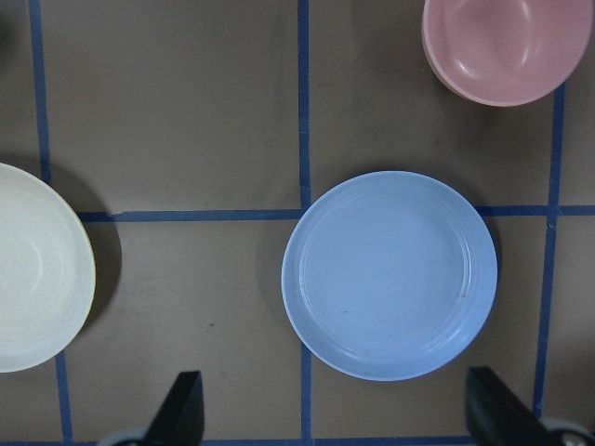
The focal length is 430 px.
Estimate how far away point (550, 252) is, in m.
0.423
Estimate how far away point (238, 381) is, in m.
0.437
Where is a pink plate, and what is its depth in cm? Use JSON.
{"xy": [503, 53], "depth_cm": 39.1}
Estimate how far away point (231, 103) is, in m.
0.401
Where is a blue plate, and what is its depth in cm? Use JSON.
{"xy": [389, 274], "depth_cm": 42.0}
